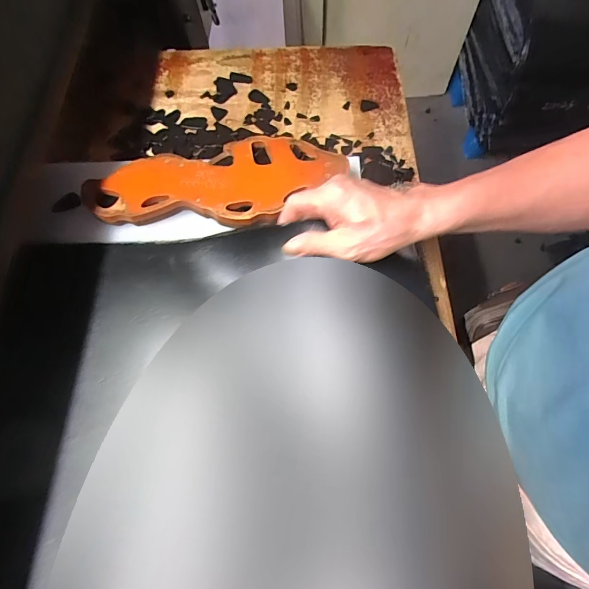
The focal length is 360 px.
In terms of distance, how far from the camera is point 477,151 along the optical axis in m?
1.485

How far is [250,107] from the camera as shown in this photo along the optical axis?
52.6 centimetres

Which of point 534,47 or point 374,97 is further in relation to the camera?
point 534,47

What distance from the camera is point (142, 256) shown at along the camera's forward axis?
405 millimetres

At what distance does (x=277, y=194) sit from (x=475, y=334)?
30.4cm

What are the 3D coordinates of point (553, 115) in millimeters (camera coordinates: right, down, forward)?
(890, -614, 1221)

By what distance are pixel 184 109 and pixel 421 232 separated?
0.413 meters

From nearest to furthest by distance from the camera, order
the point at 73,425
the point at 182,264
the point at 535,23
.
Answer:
the point at 73,425 < the point at 182,264 < the point at 535,23

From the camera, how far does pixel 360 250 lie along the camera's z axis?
31.9cm

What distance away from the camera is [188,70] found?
56.0 cm

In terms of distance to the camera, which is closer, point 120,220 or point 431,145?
point 120,220

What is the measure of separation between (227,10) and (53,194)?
1290 millimetres

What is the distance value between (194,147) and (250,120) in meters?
0.093

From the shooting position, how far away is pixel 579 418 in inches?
9.29

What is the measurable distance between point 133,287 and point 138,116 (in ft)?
0.963

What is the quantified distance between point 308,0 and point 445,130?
780 mm

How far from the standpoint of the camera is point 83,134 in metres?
0.517

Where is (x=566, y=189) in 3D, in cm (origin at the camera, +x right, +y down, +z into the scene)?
(23.7, -9.2, 31.0)

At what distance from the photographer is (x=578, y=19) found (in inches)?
43.05

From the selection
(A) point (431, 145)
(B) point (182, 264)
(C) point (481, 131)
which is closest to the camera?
(B) point (182, 264)

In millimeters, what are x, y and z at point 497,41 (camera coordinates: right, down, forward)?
(675, -840, 1182)

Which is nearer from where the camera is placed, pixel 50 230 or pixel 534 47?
pixel 50 230

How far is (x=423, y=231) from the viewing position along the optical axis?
0.314m
